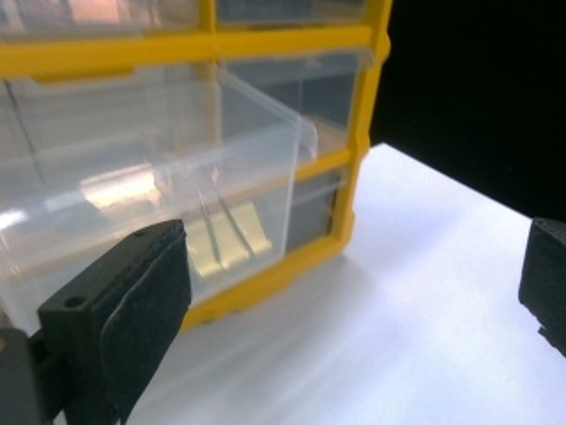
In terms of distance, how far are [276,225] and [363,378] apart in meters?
0.159

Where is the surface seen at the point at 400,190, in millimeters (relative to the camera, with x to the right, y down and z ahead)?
(157, -29, 497)

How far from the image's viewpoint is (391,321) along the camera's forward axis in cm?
32.4

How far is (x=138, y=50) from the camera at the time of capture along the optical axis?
17.7 centimetres

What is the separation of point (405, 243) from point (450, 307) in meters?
0.090

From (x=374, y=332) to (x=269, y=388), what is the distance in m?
0.098

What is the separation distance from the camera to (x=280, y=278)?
1.092 ft

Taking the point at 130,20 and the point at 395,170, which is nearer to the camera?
the point at 130,20

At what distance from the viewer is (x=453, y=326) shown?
323mm

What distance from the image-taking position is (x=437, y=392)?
0.274 m

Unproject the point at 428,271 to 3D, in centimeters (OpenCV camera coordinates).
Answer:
(14.8, 6.0, 37.6)

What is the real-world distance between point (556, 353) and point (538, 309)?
0.296 meters

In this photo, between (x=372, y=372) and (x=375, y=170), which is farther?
(x=375, y=170)

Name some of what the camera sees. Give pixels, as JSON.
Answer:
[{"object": "clear drawer", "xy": [137, 188]}]

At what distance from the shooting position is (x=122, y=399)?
71 mm

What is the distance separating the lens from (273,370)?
28.2 centimetres

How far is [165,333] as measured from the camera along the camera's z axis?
8.7 cm

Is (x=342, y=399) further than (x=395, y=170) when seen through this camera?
No
